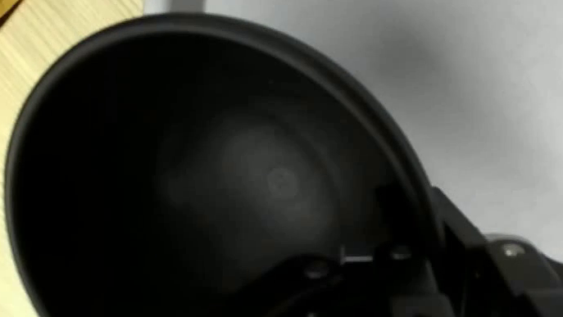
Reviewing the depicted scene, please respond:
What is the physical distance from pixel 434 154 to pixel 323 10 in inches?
2.89

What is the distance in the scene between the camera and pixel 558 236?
0.235m

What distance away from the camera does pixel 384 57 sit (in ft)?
0.775

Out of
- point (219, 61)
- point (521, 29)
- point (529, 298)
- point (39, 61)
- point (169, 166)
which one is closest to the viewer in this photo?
point (529, 298)

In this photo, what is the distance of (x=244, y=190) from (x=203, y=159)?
0.017 metres

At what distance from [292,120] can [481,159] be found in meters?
0.092

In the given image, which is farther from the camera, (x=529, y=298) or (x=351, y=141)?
(x=351, y=141)

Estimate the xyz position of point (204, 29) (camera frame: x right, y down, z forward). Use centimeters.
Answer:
(-1.8, -3.0, 13.9)

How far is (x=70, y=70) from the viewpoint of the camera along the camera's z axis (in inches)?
6.17

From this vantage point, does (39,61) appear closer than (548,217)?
No

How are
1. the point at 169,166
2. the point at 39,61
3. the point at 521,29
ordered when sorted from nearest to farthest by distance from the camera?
1. the point at 169,166
2. the point at 521,29
3. the point at 39,61

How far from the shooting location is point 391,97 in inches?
9.45

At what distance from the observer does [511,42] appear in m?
0.221

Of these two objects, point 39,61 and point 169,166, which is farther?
point 39,61

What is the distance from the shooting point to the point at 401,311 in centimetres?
9.6

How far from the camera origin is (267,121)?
0.622 feet

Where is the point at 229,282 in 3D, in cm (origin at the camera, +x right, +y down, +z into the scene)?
(-1.8, 4.2, 20.5)

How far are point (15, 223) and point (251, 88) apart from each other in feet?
0.253

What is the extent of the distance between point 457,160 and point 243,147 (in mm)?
94

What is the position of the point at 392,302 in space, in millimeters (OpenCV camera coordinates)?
(19, 24, 99)

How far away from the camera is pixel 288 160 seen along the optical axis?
0.636 feet

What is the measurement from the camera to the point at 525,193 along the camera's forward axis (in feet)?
0.769

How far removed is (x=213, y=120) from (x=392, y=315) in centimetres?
11.0
